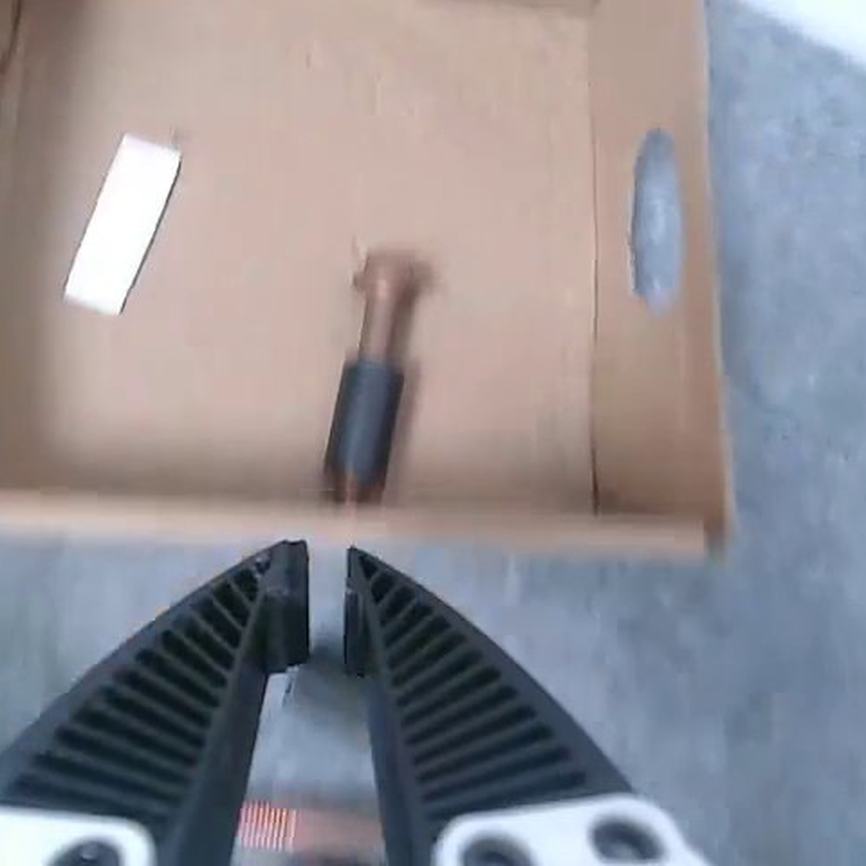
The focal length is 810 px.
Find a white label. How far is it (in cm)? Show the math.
Position in the image: (123, 221)
Edge pixels: (91, 308), (154, 142)
Span in pixels = sqrt((154 - 91)^2 + (308 - 142)^2) = 178 px
Actual span: about 5.4 cm
Depth = focal length * actual span / span in pixels = 810 * 5.4 / 178 = 24.6 cm
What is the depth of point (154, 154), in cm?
24.5
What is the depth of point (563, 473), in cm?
24.0
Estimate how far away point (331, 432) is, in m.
0.228
